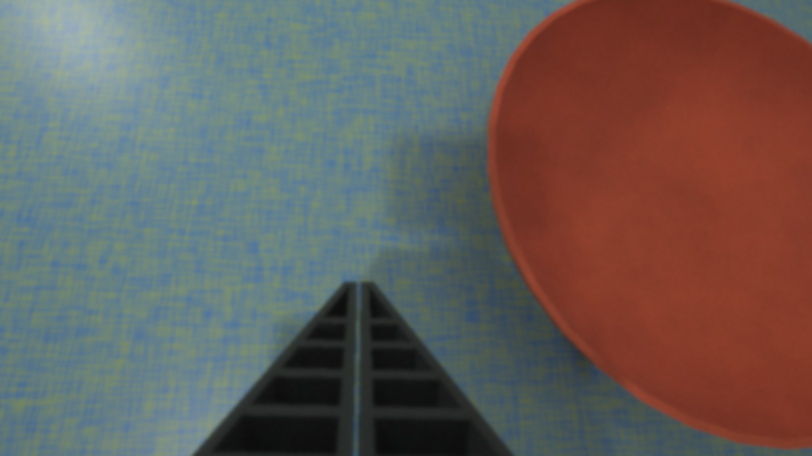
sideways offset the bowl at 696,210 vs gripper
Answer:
right 0.168 metres
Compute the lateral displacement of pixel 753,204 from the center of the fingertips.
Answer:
right 0.197 metres
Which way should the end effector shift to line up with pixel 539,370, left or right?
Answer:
right
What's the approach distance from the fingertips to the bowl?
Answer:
0.103 metres
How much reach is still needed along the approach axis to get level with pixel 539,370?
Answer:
0.058 metres
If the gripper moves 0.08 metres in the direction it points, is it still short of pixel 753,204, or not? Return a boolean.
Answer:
true
